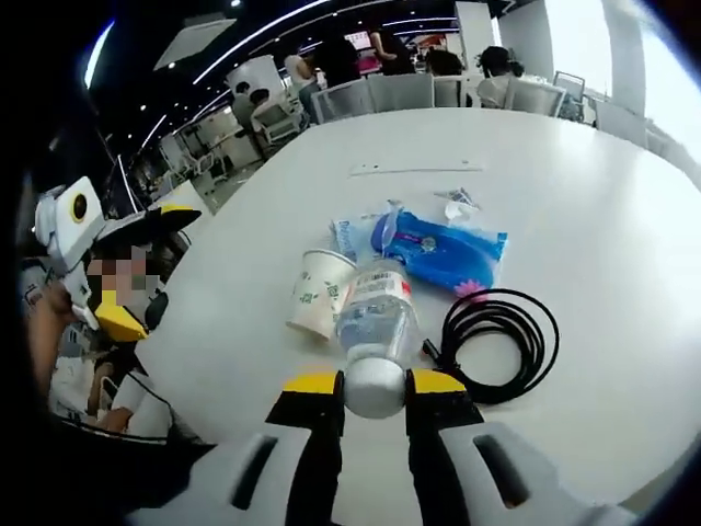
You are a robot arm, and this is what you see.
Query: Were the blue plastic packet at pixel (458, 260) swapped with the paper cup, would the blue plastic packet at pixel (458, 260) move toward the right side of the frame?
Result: no
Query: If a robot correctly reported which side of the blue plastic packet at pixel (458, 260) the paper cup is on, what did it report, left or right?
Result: left
